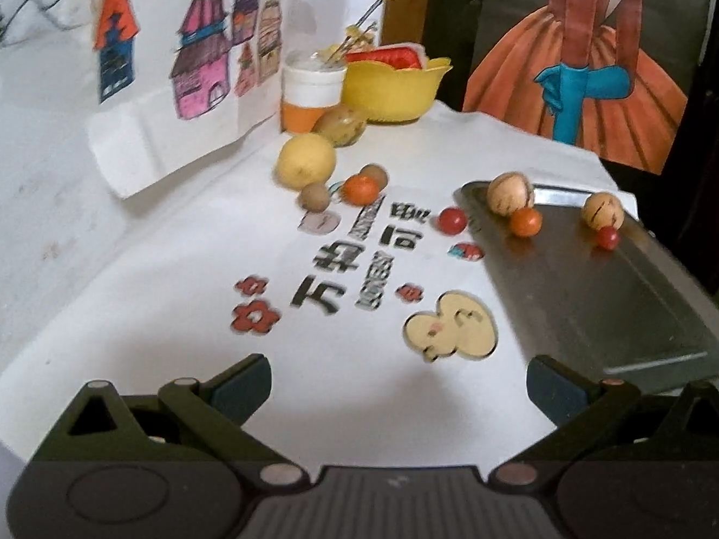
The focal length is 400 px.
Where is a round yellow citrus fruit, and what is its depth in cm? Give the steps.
Location: (306, 159)
Opposite edges: (275, 170), (334, 150)
Size in the image = √((334 − 275)² + (170 − 150)²) = 62 px
Real size ≈ 5.9 cm
Depth = focal length × real size ÷ size in the image = 400 × 5.9 ÷ 62 = 38.1 cm
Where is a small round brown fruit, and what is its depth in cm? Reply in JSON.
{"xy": [315, 199], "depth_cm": 34.0}
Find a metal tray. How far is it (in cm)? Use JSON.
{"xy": [625, 314], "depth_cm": 28.5}
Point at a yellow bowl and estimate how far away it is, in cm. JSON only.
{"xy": [390, 96], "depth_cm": 53.7}
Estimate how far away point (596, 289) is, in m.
0.308
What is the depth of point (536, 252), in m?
0.342
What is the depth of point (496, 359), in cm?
23.6
